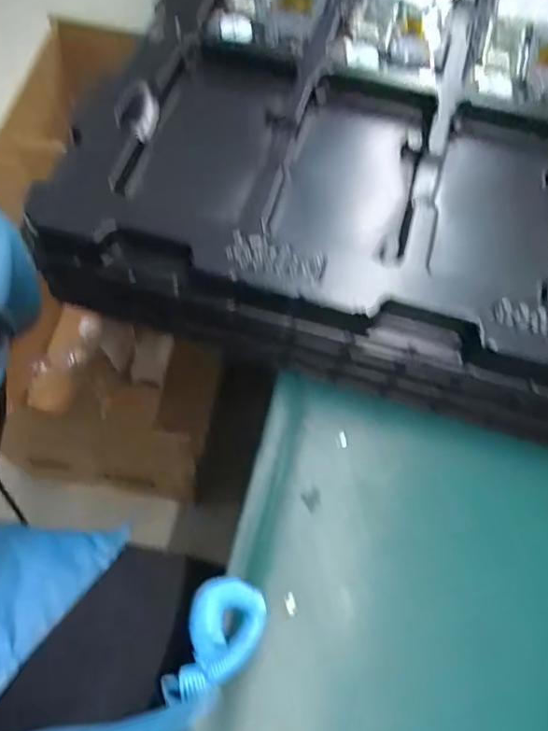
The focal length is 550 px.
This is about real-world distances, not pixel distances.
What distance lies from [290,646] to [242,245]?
0.196m

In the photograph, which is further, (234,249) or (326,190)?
(326,190)

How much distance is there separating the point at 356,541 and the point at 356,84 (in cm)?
26.2

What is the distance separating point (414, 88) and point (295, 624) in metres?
0.299

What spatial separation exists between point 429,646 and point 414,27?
13.68 inches

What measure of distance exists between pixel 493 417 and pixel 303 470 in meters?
0.105

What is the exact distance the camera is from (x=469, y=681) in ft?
0.870

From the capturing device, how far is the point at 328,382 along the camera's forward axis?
1.023 feet

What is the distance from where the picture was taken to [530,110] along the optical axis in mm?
324

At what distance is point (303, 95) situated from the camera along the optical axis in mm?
313

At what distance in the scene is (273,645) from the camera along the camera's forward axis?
0.263m

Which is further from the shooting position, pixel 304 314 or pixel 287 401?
pixel 287 401

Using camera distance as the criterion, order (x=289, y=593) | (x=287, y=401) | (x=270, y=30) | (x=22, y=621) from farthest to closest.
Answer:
(x=22, y=621) → (x=270, y=30) → (x=287, y=401) → (x=289, y=593)

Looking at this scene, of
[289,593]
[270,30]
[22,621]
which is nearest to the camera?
[289,593]

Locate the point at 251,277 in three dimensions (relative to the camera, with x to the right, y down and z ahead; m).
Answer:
(-0.011, -0.042, 0.266)

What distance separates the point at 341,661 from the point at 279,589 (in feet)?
0.146

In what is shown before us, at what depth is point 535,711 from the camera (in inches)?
10.22

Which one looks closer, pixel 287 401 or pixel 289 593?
pixel 289 593

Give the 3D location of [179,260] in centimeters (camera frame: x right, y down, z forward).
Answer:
(-4.7, -5.2, 26.9)

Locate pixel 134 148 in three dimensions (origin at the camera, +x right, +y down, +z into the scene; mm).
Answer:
(-77, -118, 298)

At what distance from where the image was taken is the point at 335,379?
12.25 inches

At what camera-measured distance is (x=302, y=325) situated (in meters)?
0.278

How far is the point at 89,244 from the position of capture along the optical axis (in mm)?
267
